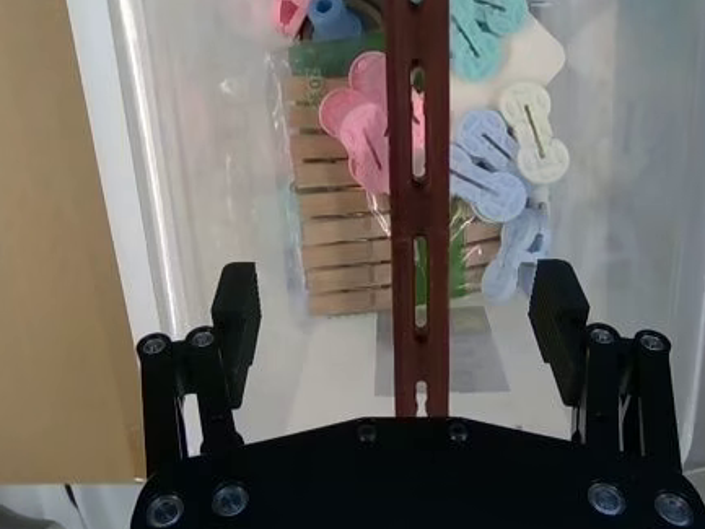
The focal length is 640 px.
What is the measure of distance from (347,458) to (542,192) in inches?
11.09

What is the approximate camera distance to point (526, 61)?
0.344 metres

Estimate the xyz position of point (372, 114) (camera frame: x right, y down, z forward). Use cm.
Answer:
(1.0, -7.5, 31.4)

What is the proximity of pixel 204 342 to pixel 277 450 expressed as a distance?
0.142 ft

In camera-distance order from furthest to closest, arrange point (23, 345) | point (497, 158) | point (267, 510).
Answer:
point (23, 345), point (497, 158), point (267, 510)

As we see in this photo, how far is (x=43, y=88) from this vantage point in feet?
1.319

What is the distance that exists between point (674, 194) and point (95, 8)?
36.4cm

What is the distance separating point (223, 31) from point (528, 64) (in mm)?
173

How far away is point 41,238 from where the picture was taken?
0.443m

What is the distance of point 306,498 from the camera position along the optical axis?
11.4 centimetres

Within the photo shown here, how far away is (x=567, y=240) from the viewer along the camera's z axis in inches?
15.30

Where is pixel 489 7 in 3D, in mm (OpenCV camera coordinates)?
(72, -135, 326)

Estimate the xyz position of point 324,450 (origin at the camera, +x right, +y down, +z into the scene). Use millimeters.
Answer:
(-5, 35, 123)

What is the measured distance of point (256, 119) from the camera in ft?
1.220

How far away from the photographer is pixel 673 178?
37.5cm

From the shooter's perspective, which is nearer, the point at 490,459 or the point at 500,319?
the point at 490,459

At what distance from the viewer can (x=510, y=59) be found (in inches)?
13.49

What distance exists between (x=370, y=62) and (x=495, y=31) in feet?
0.225

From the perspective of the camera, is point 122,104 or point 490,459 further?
point 122,104

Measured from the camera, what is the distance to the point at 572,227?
0.386 metres

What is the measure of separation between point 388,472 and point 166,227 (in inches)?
12.84

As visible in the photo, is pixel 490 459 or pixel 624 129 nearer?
pixel 490 459

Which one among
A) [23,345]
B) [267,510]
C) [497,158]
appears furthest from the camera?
[23,345]
